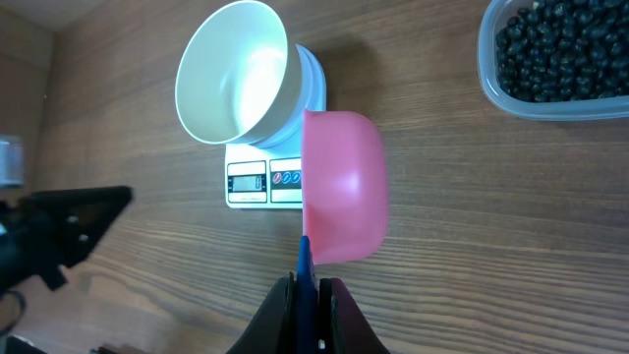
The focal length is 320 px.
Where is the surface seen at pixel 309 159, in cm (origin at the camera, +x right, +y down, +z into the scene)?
(-0.1, -0.6, 11.5)

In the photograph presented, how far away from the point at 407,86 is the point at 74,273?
2.417 ft

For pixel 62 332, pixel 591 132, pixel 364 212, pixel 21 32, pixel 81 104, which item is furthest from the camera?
pixel 21 32

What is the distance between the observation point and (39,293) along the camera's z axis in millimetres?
721

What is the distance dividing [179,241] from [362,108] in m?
0.35

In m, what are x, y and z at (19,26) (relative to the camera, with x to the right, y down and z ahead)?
(-0.739, -0.381, 0.802)

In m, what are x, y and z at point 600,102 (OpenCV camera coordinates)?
(0.195, -0.050, 0.213)

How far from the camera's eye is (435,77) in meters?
0.34

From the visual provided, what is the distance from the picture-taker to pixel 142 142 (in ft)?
1.95

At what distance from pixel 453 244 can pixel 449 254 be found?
11mm

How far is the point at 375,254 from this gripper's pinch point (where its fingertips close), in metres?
0.27

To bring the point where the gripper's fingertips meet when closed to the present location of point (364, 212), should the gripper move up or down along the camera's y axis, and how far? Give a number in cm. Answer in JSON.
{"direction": "up", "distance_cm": 2.2}

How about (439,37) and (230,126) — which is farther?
(230,126)

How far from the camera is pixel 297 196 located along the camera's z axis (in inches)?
15.33

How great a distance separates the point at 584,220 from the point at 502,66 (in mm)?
148

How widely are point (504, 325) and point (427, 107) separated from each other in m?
0.22

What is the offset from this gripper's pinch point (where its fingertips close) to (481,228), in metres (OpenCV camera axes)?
(0.163, 0.015, 0.209)

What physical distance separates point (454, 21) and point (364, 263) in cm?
28.2

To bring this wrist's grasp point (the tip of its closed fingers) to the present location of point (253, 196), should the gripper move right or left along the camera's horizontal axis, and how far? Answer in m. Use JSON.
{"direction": "left", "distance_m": 0.077}

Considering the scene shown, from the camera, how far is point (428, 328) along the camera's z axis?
0.32 metres

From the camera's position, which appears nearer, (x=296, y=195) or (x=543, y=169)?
(x=543, y=169)

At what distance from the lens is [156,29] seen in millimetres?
620

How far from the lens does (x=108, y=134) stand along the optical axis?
65.7 centimetres

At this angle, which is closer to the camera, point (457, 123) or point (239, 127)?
point (457, 123)

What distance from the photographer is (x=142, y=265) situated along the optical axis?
0.55m

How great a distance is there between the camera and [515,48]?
260mm

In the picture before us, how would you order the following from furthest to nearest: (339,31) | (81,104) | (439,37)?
(81,104) > (339,31) > (439,37)
